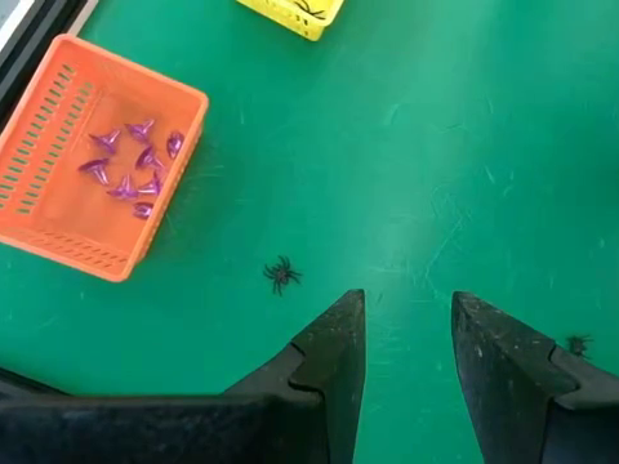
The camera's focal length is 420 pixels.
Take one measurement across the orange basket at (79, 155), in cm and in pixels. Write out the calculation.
Real size ≈ 15.1 cm
Opposite edges: (40, 255), (129, 62)
Size in pixels = √((129 − 40)² + (255 − 62)²) = 213 px
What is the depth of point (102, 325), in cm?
33.9
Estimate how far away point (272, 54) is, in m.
0.38
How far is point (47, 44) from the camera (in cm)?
34.2
